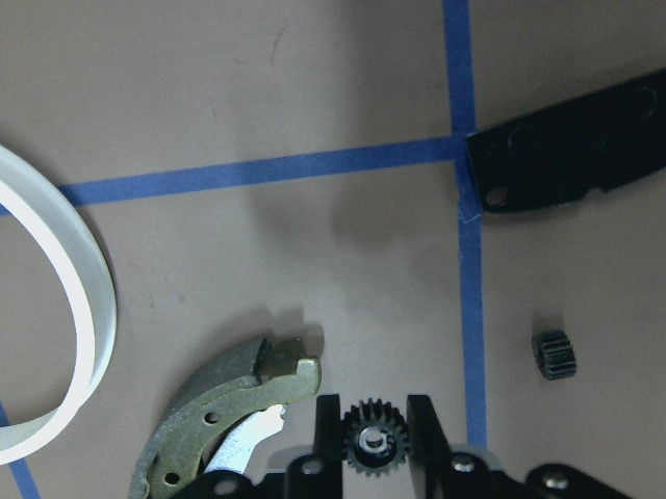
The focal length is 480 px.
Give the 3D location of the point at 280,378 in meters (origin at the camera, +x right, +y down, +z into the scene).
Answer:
(-0.023, 0.054, 0.204)

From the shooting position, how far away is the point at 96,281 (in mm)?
207

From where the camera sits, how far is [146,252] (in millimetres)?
216

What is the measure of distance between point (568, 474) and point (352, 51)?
0.16 metres

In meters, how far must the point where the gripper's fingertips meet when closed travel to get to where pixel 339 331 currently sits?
0.07

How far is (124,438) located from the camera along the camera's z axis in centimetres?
24.8

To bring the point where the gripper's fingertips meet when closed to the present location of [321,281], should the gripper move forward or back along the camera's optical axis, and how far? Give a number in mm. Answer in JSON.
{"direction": "forward", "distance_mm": 60}

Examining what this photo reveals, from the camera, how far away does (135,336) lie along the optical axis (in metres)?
0.23

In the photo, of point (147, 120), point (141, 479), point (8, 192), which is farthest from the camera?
point (141, 479)

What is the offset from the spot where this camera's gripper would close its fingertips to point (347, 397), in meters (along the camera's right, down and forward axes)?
(-0.007, 0.015, 0.080)

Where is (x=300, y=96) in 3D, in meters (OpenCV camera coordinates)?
(-0.014, -0.063, 0.194)

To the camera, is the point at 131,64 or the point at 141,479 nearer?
the point at 131,64

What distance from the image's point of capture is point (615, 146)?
0.623ft

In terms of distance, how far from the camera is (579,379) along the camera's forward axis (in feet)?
0.78

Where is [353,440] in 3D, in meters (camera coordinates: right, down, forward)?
(0.005, 0.052, 0.134)

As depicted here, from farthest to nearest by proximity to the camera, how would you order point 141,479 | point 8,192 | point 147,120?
point 141,479
point 147,120
point 8,192

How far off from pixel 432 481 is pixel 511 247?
5.18 inches

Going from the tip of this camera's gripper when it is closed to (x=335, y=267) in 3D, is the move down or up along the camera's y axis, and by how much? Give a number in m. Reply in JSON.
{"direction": "up", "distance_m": 0.050}

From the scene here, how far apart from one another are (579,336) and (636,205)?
65 mm

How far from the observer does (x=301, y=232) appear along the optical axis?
0.21 metres

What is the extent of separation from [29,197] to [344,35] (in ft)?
0.45

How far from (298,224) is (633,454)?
212 mm

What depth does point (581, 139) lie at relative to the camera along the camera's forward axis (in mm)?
189

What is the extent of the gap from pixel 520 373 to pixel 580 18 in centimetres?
15.8

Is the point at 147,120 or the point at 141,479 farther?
the point at 141,479

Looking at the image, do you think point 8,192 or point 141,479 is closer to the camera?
point 8,192

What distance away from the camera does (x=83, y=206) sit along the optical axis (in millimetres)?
209
